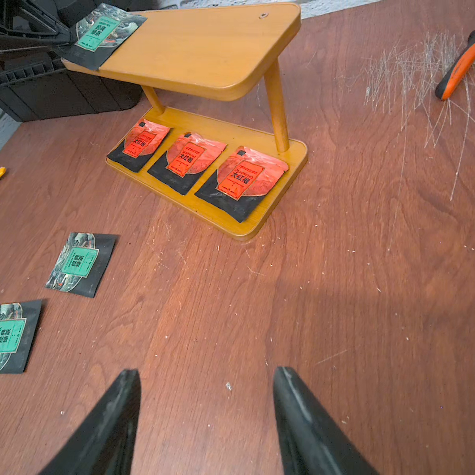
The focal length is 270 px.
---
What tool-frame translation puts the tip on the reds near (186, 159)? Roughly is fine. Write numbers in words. Three centimetres left / one centimetre up / thirty-one centimetres forward
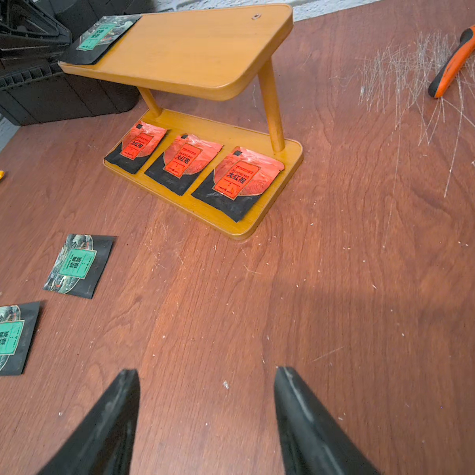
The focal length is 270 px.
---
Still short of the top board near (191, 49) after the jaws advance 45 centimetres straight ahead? Nope
